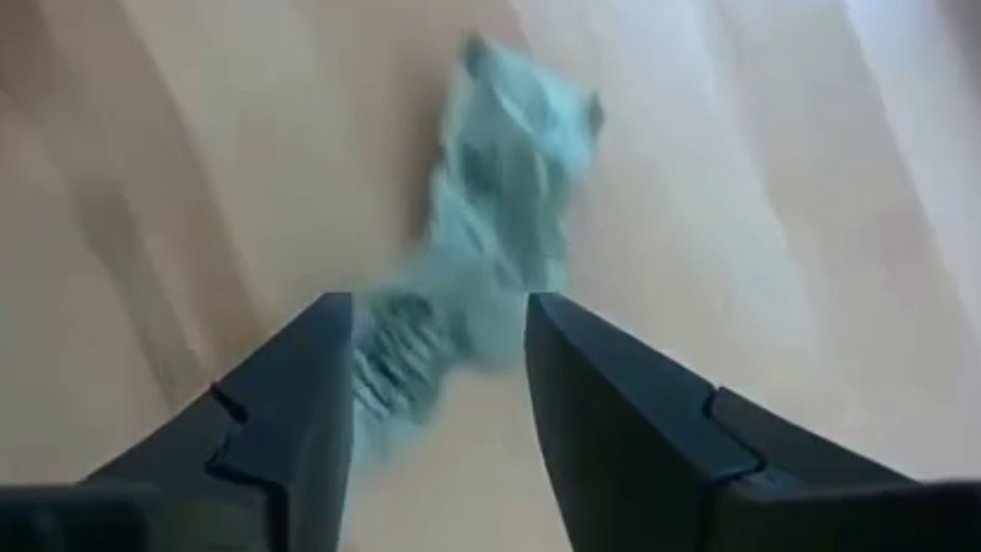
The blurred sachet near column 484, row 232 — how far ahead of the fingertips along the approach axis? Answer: 1.6in
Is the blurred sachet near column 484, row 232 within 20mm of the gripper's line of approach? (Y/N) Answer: Y
